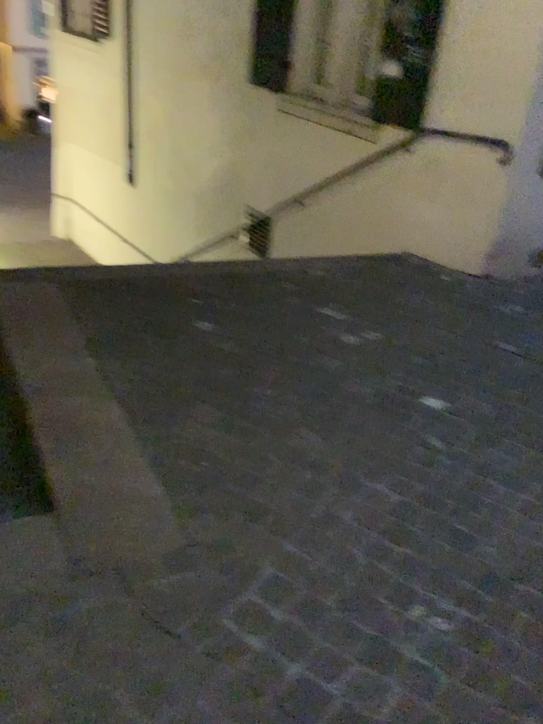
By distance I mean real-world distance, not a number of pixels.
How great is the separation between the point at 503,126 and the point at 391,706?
3635mm

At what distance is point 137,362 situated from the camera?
288 cm

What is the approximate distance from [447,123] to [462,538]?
10.4 ft

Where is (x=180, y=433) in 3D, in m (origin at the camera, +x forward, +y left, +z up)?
(2.39, 0.33, -0.26)

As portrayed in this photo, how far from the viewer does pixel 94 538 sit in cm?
187

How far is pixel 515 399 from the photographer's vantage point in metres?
2.85

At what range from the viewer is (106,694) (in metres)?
1.42

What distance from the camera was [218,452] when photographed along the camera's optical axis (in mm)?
2297

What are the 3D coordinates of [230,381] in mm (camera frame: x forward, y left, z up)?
(2786, 176, -81)

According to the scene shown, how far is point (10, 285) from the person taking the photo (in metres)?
3.56

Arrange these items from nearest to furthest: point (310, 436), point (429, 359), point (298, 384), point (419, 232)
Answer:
point (310, 436), point (298, 384), point (429, 359), point (419, 232)

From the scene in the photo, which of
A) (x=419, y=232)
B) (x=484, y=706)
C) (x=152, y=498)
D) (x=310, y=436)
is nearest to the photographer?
(x=484, y=706)

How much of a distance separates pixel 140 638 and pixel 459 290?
3.16 meters

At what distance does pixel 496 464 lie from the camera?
239cm

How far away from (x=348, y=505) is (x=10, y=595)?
102 cm

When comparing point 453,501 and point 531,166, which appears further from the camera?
point 531,166

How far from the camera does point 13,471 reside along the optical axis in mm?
2913

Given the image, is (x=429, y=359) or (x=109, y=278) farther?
(x=109, y=278)

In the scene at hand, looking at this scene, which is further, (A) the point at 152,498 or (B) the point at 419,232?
(B) the point at 419,232

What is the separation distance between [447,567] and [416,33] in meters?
3.82

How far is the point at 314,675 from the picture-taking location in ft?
4.97

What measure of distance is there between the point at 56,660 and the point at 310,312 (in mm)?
2401

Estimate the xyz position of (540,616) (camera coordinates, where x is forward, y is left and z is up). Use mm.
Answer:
(1764, -729, -690)
